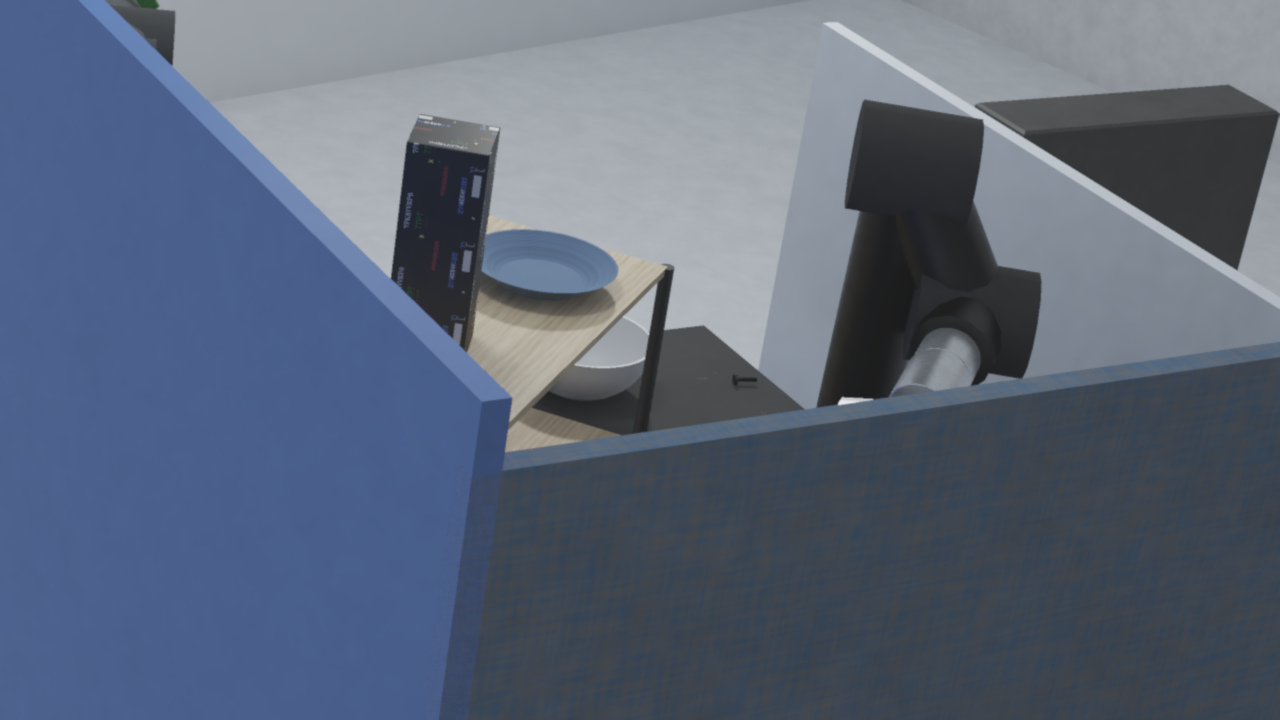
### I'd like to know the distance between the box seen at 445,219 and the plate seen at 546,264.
1.0 ft

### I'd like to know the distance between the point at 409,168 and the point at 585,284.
1.1 ft

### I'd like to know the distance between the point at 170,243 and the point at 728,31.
15.0 ft

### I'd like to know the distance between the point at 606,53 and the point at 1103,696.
14.1 ft

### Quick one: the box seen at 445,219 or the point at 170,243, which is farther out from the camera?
The box seen at 445,219

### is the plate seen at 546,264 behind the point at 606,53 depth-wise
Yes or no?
No

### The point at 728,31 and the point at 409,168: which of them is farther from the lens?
The point at 728,31

